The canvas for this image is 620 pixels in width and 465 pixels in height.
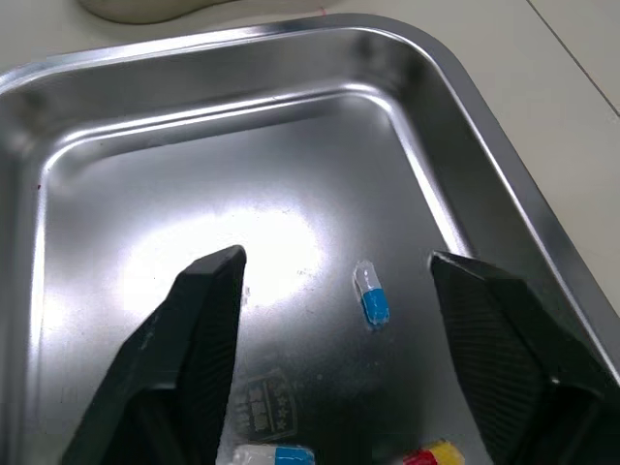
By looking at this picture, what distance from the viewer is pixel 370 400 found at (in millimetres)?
122

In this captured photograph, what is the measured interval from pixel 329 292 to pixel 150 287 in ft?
0.215

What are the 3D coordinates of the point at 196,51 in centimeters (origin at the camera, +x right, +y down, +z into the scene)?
(-4.8, -7.8, 16.2)

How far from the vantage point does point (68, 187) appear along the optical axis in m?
0.157

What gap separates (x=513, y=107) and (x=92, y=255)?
0.656 ft

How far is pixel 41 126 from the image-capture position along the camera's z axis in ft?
0.531

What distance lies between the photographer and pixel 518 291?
0.235 feet

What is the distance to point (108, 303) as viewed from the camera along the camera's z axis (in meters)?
0.134

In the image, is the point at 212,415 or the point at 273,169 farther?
the point at 273,169

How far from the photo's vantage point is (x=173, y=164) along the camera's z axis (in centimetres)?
16.3

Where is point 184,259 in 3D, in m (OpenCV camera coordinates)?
(-0.047, 0.010, 0.143)

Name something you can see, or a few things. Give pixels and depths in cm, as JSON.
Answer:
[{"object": "single blue-white capsule", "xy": [370, 294], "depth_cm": 13.5}]

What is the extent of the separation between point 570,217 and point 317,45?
0.133 meters

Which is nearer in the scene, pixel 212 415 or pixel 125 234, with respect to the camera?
pixel 212 415

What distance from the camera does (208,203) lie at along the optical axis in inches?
6.07

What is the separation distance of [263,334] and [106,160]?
0.104 metres

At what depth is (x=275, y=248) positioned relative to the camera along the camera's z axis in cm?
14.6

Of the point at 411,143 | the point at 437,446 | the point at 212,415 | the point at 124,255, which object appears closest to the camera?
the point at 212,415
